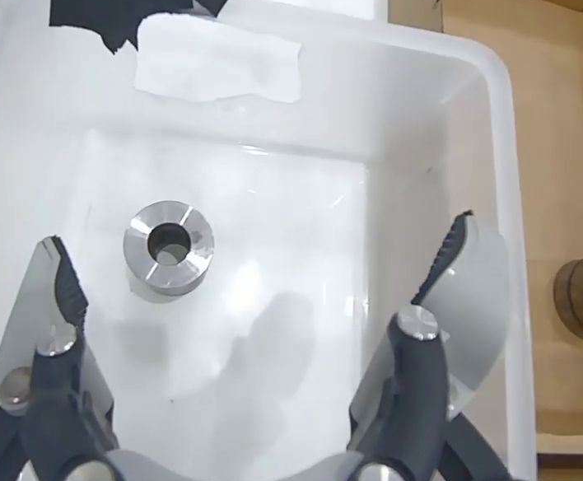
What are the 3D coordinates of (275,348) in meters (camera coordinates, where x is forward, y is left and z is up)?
(0.216, 0.010, -0.059)

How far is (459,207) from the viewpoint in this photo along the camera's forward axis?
17.0cm

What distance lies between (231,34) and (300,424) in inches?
7.53

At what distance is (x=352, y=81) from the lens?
177 millimetres

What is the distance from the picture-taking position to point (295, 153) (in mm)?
239

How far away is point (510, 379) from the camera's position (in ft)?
0.450

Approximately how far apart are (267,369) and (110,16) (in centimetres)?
18.1

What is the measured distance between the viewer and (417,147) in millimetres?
207

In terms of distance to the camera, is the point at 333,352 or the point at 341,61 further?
the point at 333,352

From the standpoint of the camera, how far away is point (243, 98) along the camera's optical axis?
0.628ft

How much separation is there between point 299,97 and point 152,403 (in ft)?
0.558

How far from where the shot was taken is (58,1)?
0.133m

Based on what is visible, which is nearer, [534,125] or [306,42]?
[306,42]

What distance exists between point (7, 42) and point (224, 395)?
0.601ft

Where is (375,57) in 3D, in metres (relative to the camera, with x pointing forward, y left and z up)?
(0.161, -0.034, 0.076)

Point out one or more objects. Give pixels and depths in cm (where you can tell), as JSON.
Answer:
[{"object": "steel ring", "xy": [168, 249]}, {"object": "white tray", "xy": [499, 149], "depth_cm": 15.5}]

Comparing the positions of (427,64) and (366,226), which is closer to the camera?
(427,64)

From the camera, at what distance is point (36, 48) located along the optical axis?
0.144 m
